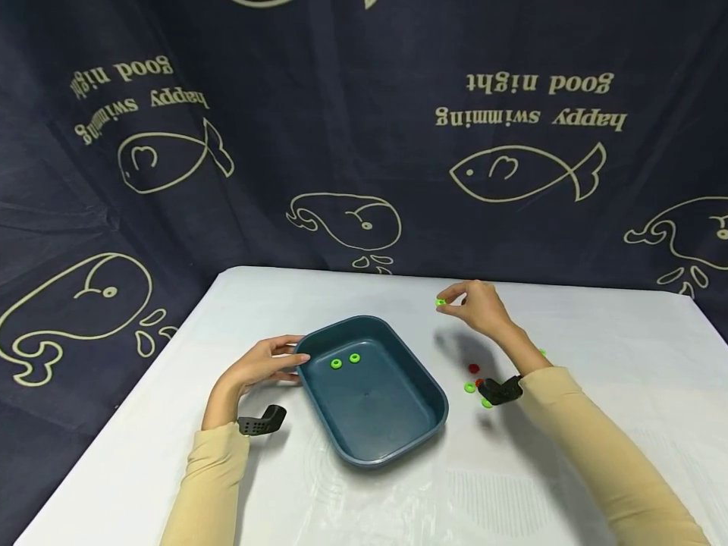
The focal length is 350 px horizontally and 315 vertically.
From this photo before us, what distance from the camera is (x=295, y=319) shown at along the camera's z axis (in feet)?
2.322

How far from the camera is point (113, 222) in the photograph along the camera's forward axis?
0.542m

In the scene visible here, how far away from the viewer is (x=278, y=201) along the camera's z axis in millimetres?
672

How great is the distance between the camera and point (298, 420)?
0.532m

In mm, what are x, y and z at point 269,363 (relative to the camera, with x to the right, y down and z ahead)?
(-131, 142, 507)

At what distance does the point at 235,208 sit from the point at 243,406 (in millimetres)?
416

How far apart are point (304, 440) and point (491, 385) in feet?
0.906

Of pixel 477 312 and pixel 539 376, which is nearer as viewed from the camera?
pixel 539 376

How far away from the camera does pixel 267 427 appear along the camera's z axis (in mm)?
460

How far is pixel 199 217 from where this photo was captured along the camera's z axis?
72.4 centimetres

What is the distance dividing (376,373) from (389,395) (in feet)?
0.155

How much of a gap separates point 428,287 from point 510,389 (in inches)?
13.93

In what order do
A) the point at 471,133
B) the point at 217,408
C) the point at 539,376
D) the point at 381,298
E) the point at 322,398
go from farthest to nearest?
the point at 381,298 > the point at 322,398 > the point at 471,133 > the point at 217,408 > the point at 539,376

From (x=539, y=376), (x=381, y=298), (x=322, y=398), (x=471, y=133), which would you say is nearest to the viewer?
(x=539, y=376)

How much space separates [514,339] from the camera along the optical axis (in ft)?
1.412

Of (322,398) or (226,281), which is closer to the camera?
(322,398)

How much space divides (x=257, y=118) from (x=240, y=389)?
43.8 centimetres

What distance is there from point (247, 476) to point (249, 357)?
0.559ft

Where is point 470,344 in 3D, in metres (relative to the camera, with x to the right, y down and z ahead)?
(0.190, 0.142, 0.617)

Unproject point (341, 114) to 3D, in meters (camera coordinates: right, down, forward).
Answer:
(-0.030, -0.244, 0.495)

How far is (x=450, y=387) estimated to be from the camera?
55.3 centimetres

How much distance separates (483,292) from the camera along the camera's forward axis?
484 millimetres
